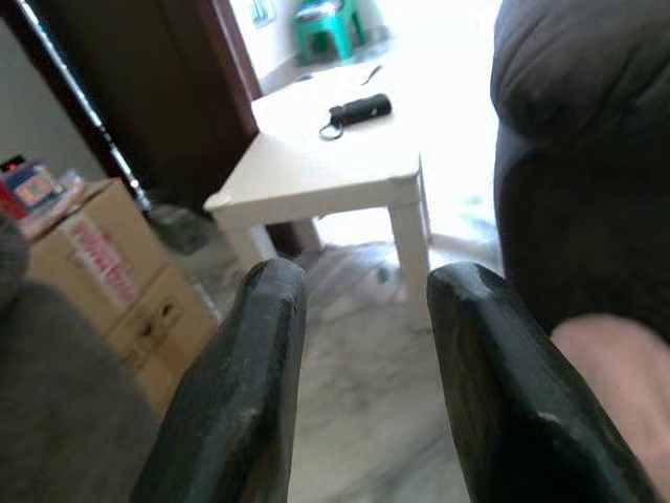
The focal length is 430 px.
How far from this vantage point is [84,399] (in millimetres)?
404

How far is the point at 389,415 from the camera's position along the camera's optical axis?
0.727 meters

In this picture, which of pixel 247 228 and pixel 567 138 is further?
pixel 247 228

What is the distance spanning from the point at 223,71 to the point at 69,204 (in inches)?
15.68

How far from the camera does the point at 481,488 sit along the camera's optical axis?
72mm

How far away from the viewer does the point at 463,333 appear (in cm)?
7.5

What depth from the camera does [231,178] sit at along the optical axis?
78.5 cm

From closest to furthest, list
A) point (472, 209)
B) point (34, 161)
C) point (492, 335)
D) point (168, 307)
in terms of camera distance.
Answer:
point (492, 335) → point (34, 161) → point (168, 307) → point (472, 209)

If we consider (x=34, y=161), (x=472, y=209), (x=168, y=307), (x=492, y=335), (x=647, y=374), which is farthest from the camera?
(x=472, y=209)

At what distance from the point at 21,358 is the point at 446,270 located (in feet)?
1.308

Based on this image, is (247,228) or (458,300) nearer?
(458,300)

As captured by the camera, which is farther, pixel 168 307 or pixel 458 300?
pixel 168 307

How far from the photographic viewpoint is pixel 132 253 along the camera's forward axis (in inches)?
28.89

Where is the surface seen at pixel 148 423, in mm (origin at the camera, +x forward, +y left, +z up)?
(476, 216, -200)

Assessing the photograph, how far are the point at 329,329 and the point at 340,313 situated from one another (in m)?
0.047

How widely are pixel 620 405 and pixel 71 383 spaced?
47.7 centimetres

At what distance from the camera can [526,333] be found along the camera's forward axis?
0.067 meters

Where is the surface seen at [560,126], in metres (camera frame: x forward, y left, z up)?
(0.275, -0.144, 0.079)

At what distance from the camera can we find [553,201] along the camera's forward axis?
343mm

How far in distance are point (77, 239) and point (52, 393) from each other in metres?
0.337

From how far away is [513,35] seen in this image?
0.306 m

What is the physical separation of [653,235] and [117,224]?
0.726m

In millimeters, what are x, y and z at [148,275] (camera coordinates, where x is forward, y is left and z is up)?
(760, 344, -50)
